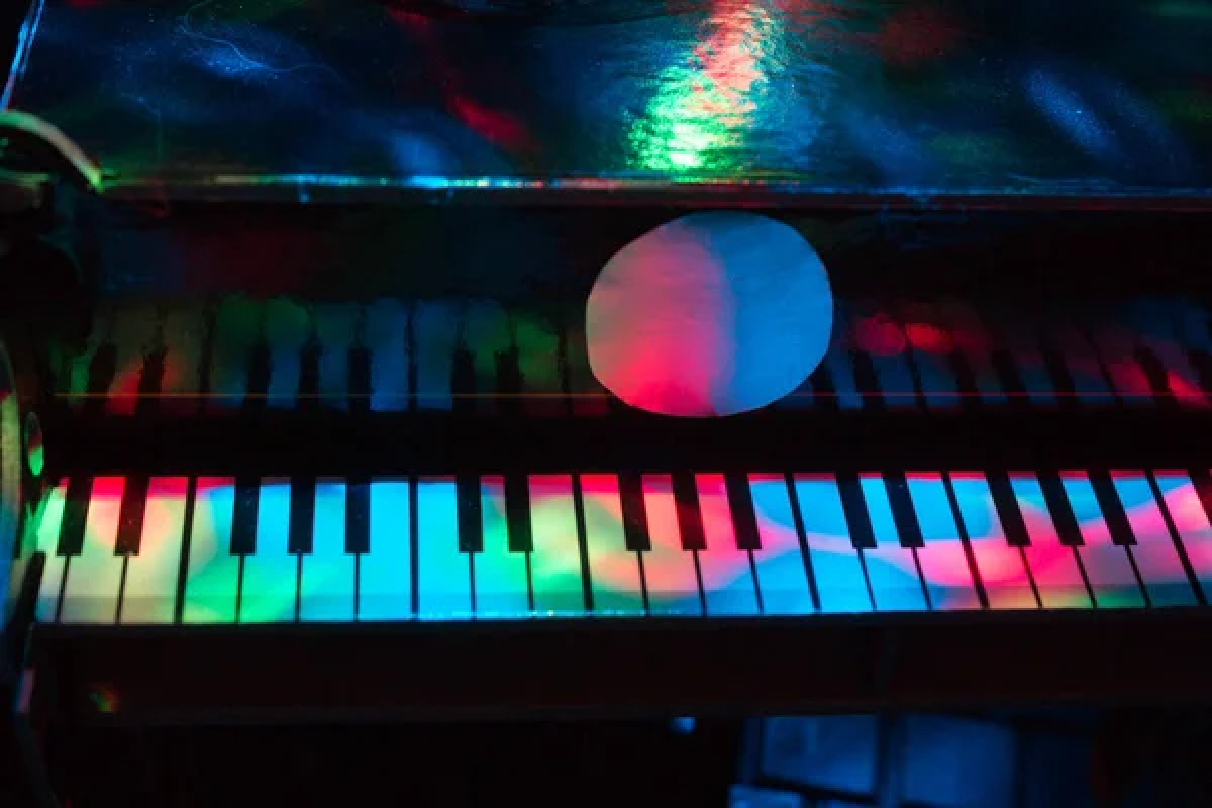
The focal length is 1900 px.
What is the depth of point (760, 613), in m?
0.78
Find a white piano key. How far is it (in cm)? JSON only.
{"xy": [156, 556], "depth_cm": 76.8}
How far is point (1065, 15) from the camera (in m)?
0.88
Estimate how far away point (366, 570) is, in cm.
77.4
